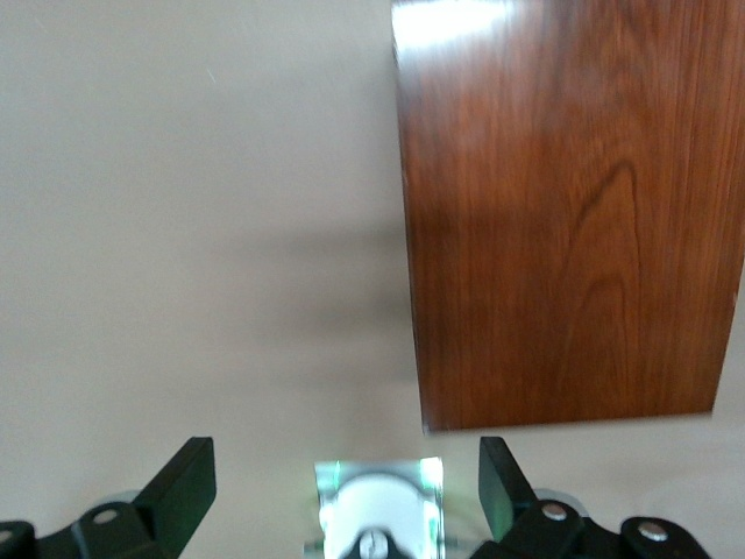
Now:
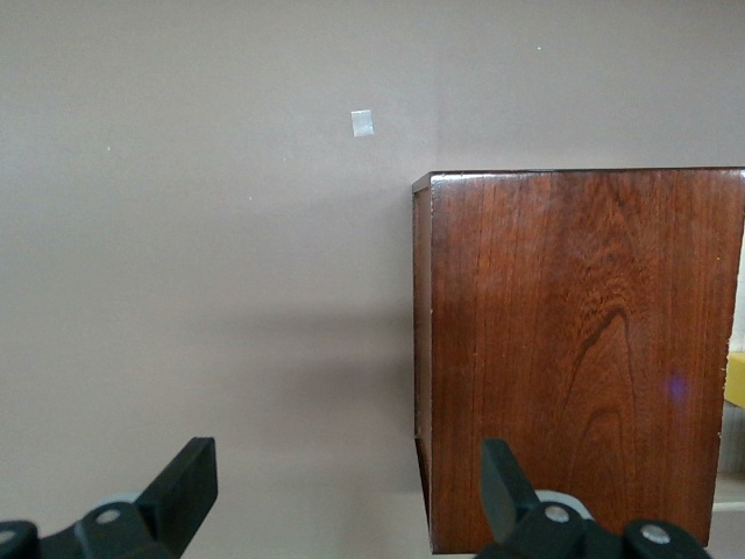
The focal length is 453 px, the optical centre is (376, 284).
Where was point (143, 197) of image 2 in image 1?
[94, 84]
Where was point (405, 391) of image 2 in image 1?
[400, 281]
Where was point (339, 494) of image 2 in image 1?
[341, 387]
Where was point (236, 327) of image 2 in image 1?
[217, 224]
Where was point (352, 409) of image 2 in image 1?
[346, 302]
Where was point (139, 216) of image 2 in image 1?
[93, 107]
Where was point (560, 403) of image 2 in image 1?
[556, 274]
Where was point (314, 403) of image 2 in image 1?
[307, 299]
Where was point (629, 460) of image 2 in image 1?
[631, 332]
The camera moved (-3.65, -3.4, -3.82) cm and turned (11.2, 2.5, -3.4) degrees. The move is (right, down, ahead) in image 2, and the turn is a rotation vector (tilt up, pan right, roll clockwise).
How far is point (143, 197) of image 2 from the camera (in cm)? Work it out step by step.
In image 1: (94, 84)
Lens distortion: small
Corrected for the turn = (94, 84) rotated by (-11.2, -2.5, 3.4) degrees = (95, 163)
Disparity in x = 95 - 143 = -48 px
Pixels from centre = 95 - 376 = -281 px
Depth = (focal length × move right - pixels from centre × move ahead) / disparity = (453 × (-3.65) - (-281) × (-3.82)) / (-48) = (-1653.45 - 1073.42) / (-48) = -2726.87 / (-48) = 56.8 cm
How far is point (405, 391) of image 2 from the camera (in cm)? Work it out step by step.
In image 1: (400, 281)
Lens distortion: small
Corrected for the turn = (400, 281) rotated by (-11.2, -2.5, 3.4) degrees = (378, 371)
Disparity in x = 378 - 405 = -27 px
Pixels from centre = 378 - 376 = 2 px
Depth = (focal length × move right - pixels from centre × move ahead) / disparity = (453 × (-3.65) - 2 × (-3.82)) / (-27) = (-1653.45 - (-7.64)) / (-27) = -1645.81 / (-27) = 61.0 cm
